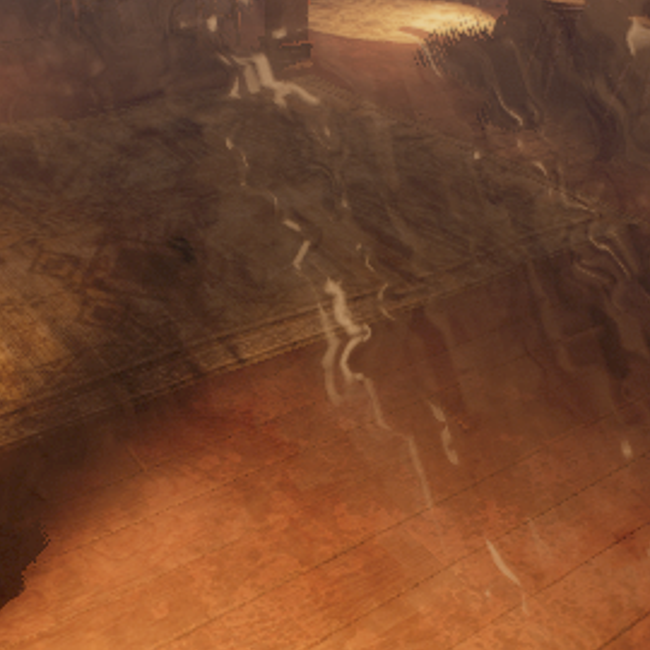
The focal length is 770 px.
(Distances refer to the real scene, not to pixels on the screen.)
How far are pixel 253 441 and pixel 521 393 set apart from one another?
120 centimetres

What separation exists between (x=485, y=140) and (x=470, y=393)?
10.7 ft

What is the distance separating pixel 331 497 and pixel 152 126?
155 inches

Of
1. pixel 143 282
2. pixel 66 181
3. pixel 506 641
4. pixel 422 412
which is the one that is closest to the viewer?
pixel 506 641

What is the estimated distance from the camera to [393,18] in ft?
30.7

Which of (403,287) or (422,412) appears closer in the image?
(422,412)

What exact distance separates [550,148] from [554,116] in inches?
30.2

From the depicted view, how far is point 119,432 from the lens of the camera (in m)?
2.96

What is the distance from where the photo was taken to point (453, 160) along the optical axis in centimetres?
561

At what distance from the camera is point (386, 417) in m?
3.15

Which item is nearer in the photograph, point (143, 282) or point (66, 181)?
point (143, 282)

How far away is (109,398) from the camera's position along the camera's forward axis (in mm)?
3104

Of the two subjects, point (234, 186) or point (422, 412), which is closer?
point (422, 412)

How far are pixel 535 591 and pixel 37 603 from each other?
158 cm

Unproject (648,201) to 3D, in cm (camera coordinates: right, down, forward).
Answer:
(208, -73, 530)

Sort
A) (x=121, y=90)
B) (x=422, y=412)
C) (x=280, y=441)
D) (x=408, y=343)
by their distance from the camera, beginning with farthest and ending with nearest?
(x=121, y=90) > (x=408, y=343) > (x=422, y=412) > (x=280, y=441)

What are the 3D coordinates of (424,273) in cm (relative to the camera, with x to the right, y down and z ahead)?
(51, -23, 417)

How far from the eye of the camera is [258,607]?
227 centimetres

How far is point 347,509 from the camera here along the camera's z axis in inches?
105

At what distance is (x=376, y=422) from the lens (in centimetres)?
312

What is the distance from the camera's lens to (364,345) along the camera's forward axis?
142 inches

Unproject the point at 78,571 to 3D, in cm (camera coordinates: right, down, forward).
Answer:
(-80, 80, 234)

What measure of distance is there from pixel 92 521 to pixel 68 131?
3.85 m
